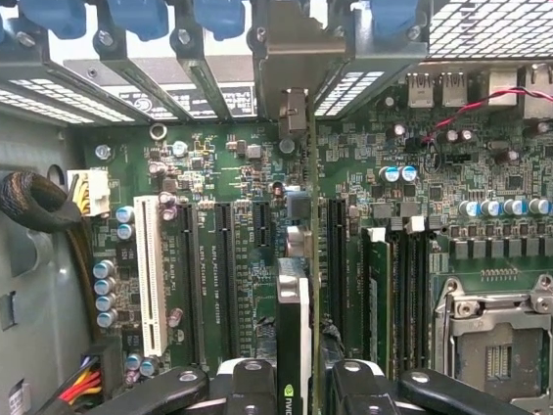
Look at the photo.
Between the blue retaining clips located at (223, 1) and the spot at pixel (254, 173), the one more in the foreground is the blue retaining clips located at (223, 1).
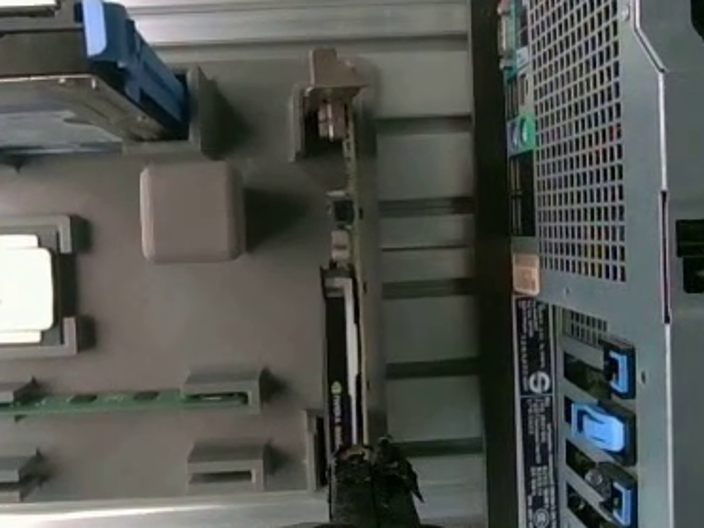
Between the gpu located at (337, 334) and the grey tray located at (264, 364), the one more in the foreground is the gpu.
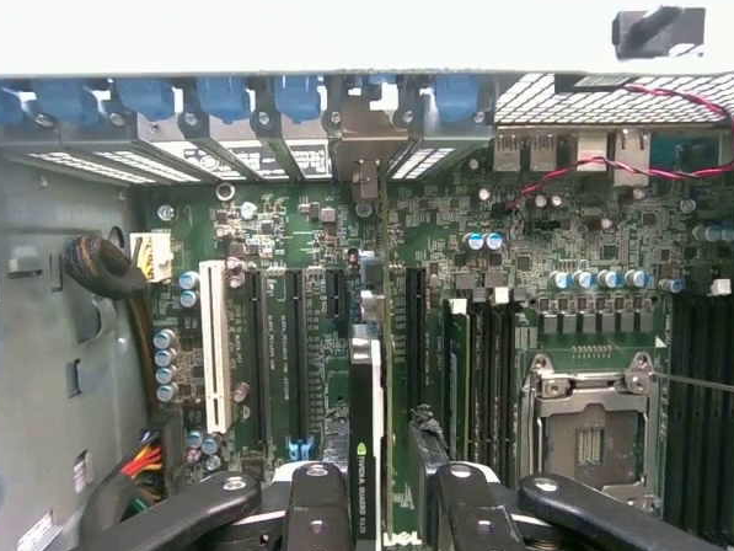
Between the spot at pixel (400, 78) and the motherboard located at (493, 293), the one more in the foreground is the spot at pixel (400, 78).
